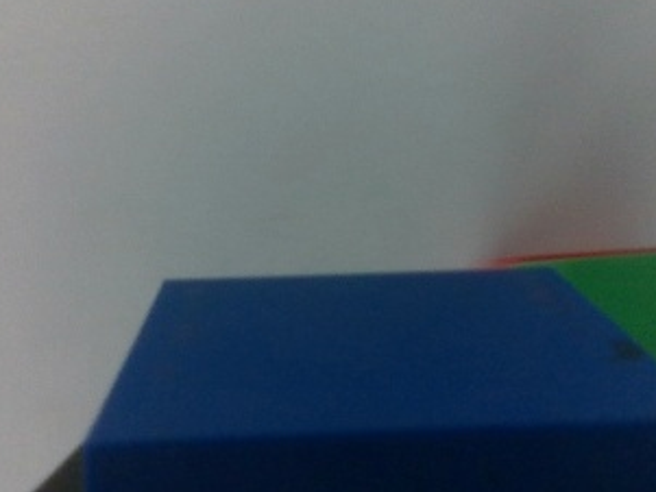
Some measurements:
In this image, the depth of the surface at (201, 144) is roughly 0.323 m.
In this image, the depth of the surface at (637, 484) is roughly 0.100 m.
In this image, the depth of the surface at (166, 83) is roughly 0.324 m.
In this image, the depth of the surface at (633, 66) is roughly 0.324 m.
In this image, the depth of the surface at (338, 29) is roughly 0.324 m.
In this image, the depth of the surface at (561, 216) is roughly 0.323 m.
